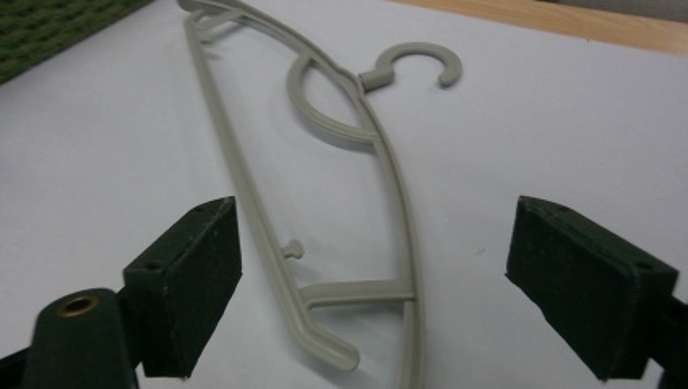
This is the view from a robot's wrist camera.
(1) Which lies at a shorter distance from the camera: point x=390, y=205 or point x=396, y=81?
A. point x=390, y=205 B. point x=396, y=81
Solution: A
(2) Which has the lower depth value, point x=367, y=64 or point x=335, y=141?
A. point x=367, y=64 B. point x=335, y=141
Solution: B
(3) How far is point x=20, y=307 from me, looking through this camera?
A. 182 millimeters B. 128 millimeters C. 90 millimeters
Solution: A
(4) Estimate the distance from the camera to point x=632, y=198.
A. 22 millimeters B. 189 millimeters C. 92 millimeters D. 45 millimeters
Solution: B
